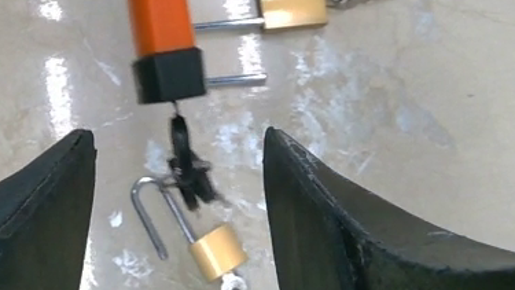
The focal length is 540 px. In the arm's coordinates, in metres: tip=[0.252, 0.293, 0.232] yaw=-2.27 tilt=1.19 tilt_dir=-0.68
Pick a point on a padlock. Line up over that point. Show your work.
Padlock: at (219, 253)
Where the gripper would land: (182, 158)
Error right in the image ≈ 0.014 m
Error up in the image ≈ -0.031 m
Image right, in the arm's axes = (cos(yaw), sin(yaw)) = (cos(-2.27), sin(-2.27)) = (-0.644, -0.765)
Image up, in the arm's axes = (-sin(yaw), cos(yaw)) = (0.765, -0.644)
Move = error right * image right + error up * image up = 0.014 * (-0.644, -0.765) + (-0.031) * (0.765, -0.644) = (-0.033, 0.009) m
Target = tip + move = (0.252, 0.293) + (-0.033, 0.009) = (0.219, 0.302) m
Length of the move = sqrt((-0.033)^2 + 0.009^2) = 0.034 m
Lined up before moving (within 0.02 m)? 0.034 >= 0.02, so no
